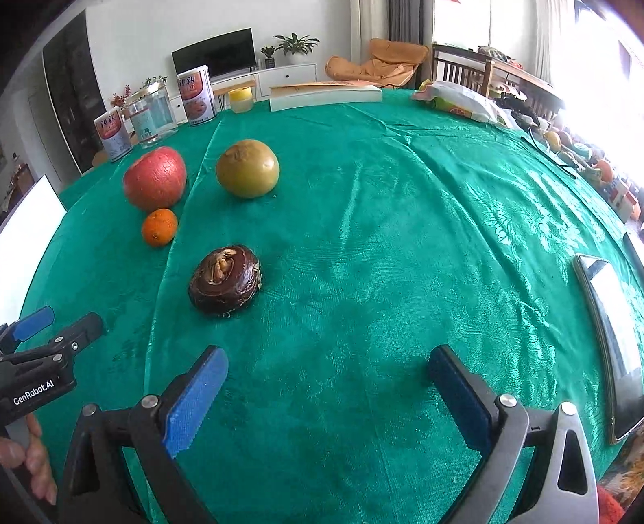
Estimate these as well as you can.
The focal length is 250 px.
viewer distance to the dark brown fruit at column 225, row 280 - 13 cm.
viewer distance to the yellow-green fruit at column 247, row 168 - 18 cm.
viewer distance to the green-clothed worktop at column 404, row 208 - 18 cm.
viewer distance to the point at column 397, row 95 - 45 cm.
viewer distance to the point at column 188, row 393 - 7 cm.
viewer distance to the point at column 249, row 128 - 33 cm.
